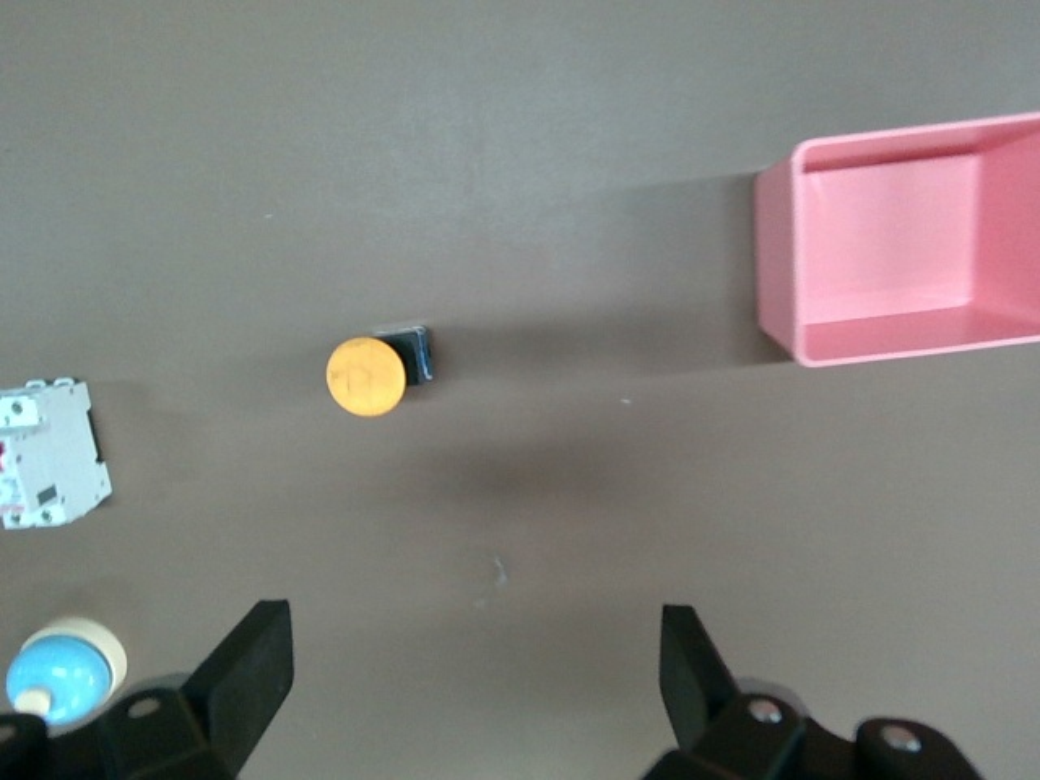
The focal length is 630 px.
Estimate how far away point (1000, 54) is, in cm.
34.9
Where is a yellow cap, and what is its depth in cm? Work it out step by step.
Pixel: (366, 369)
Opposite edges: (327, 377), (405, 377)
Size in pixels = 405 - 327 = 78 px
Physical size: about 3.8 cm
Depth = focal length * physical size / size in pixels = 630 * 3.8 / 78 = 30.7 cm
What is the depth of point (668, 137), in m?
0.356
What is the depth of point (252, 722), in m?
0.127
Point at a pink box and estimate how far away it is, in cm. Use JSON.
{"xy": [897, 236], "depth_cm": 36.8}
